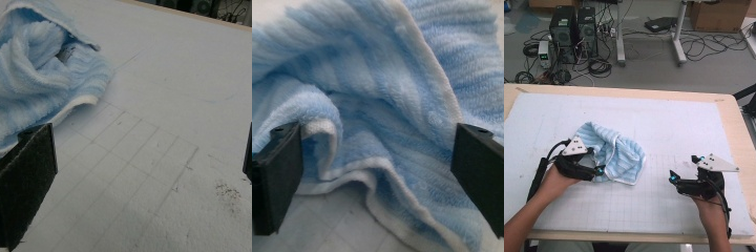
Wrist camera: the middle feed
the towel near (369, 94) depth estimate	0.120 m
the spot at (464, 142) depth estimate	0.089 m
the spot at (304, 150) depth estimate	0.107 m
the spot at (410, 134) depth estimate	0.105 m
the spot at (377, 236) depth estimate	0.116 m
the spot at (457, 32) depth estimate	0.128 m
